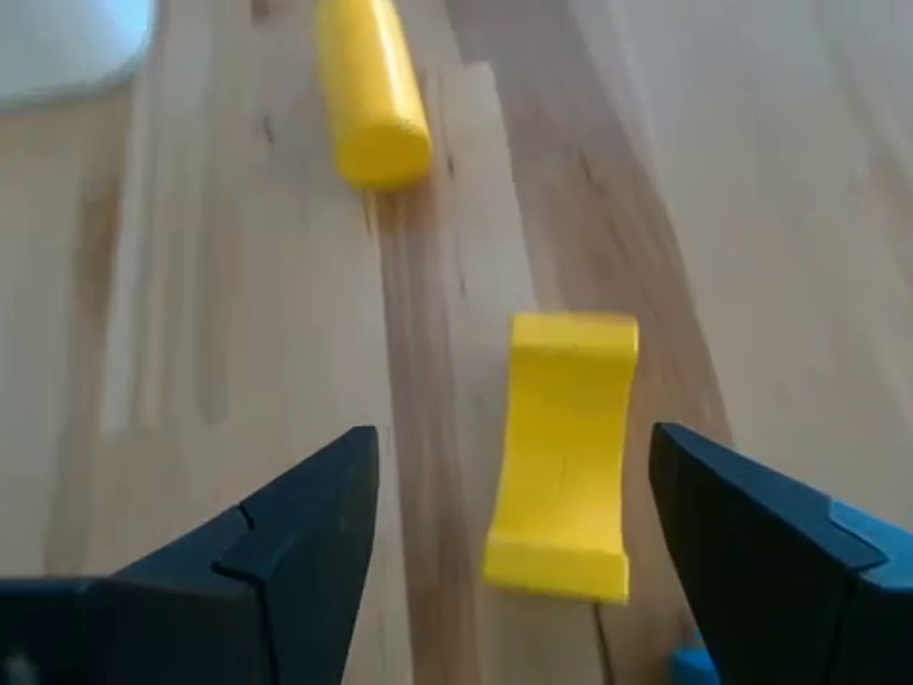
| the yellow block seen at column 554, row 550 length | 6.1 cm |
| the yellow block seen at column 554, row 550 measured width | 2.8 cm |
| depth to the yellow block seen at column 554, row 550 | 12.9 cm |
